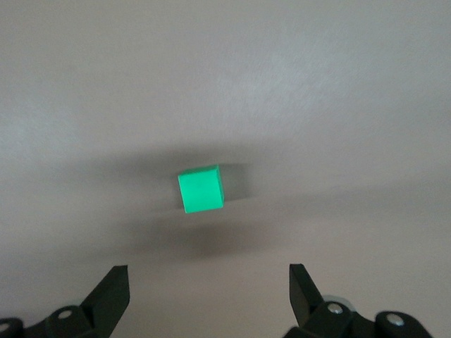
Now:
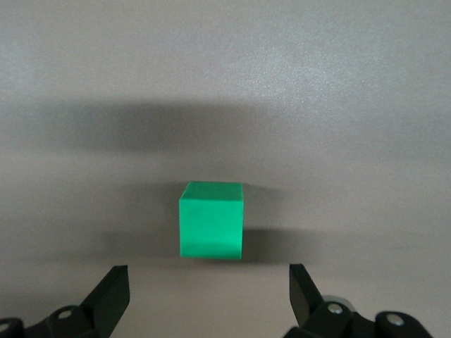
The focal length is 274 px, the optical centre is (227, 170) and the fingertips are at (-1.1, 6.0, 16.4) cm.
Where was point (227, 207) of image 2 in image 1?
[208, 175]
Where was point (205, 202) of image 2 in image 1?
[192, 174]
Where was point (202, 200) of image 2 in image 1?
[192, 174]
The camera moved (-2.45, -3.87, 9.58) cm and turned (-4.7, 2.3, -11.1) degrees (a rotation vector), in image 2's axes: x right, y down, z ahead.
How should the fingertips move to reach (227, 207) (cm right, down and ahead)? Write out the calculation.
Match in image 1: (208, 175)
Lens distortion: small
Corrected for the turn = (208, 175) rotated by (4.7, -2.3, 11.1) degrees = (198, 148)
Shift in y = 148 − 207 = -59 px
Pixels from centre = 148 − 170 = -22 px
Depth = (focal length × move down − pixels from centre × move ahead) / shift = (274 × (-3.87) − (-22) × 9.58) / (-59) = (-1060.38 − (-210.76)) / (-59) = -849.62 / (-59) = 14.4 cm
Right of the camera = (x − centre x) × depth / focal length = (227 − 227) × 14.4 / 274 = 0.0 cm
Down from the camera = (y − centre y) × depth / focal length = (207 − 170) × 14.4 / 274 = 1.9 cm
From the fingertips = (right, down, depth) − fingertips = (0.0, 1.9, 14.4) − (-1.1, 6.0, 16.4) = (1.1, -4.1, -2.0) cm
Between the fingers? no
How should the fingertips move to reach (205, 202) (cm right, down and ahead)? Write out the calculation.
Match in image 1: (192, 174)
Lens distortion: small
Corrected for the turn = (192, 174) rotated by (4.7, -2.3, 11.1) degrees = (183, 144)
Shift in y = 144 − 202 = -58 px
Pixels from centre = 144 − 170 = -26 px
Depth = (focal length × move down − pixels from centre × move ahead) / shift = (274 × (-3.87) − (-26) × 9.58) / (-58) = (-1060.38 − (-249.08)) / (-58) = -811.3 / (-58) = 14.0 cm
Right of the camera = (x − centre x) × depth / focal length = (205 − 227) × 14.0 / 274 = -1.1 cm
Down from the camera = (y − centre y) × depth / focal length = (202 − 170) × 14.0 / 274 = 1.6 cm
From the fingertips = (right, down, depth) − fingertips = (-1.1, 1.6, 14.0) − (-1.1, 6.0, 16.4) = (0.0, -4.4, -2.4) cm
Between the fingers? no
